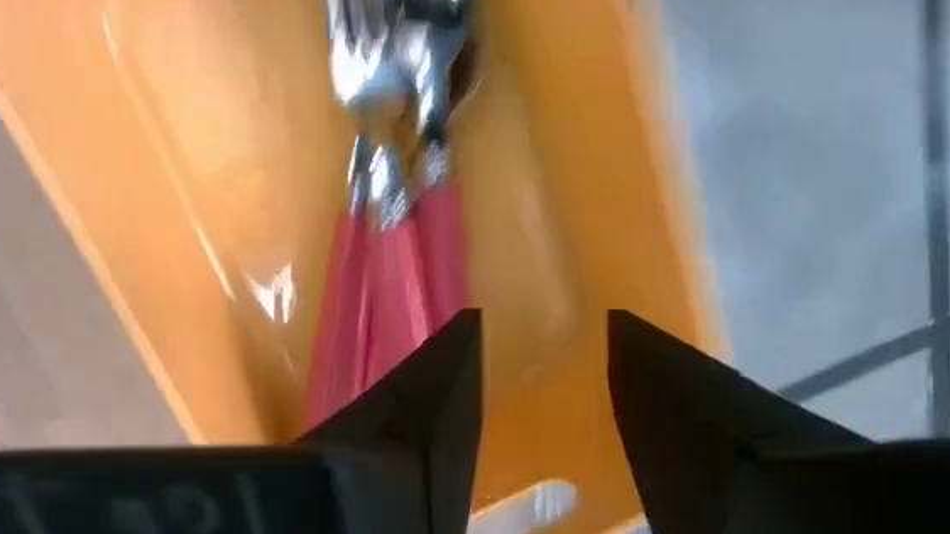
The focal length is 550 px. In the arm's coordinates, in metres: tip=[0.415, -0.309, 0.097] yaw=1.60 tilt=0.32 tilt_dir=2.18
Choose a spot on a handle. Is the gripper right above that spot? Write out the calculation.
Handle: pixel (338, 364)
Going straight down, the gripper lands at: (469, 248)
Offset right in the image ≈ -0.044 m
Offset up in the image ≈ -0.037 m
Image right, in the arm's axes = (cos(yaw), sin(yaw)) = (cos(1.60), sin(1.60)) = (-0.029, 1.000)
Image up, in the arm's axes = (-sin(yaw), cos(yaw)) = (-1.000, -0.029)
Move = offset right × image right + offset up × image up = -0.044 × (-0.029, 1.000) + (-0.037) × (-1.000, -0.029) = (0.038, -0.043) m
Target = tip + move = (0.415, -0.309) + (0.038, -0.043) = (0.453, -0.352) m
Length of the move = √(0.038² + (-0.043)²) = 0.057 m
Lined up (within 0.02 m)? 0.057 ≥ 0.02, so no
